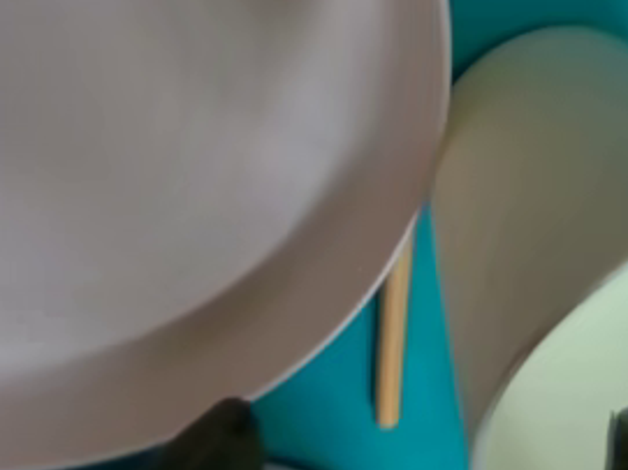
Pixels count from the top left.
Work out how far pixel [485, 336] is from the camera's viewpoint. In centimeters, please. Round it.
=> around 10 cm
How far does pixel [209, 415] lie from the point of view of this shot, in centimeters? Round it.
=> around 9 cm
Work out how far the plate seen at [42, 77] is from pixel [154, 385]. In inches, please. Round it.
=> around 3 in
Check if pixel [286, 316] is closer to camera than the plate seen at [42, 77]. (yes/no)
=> no
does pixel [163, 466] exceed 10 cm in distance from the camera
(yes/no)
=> no
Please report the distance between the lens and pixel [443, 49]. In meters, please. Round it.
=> around 0.14 m
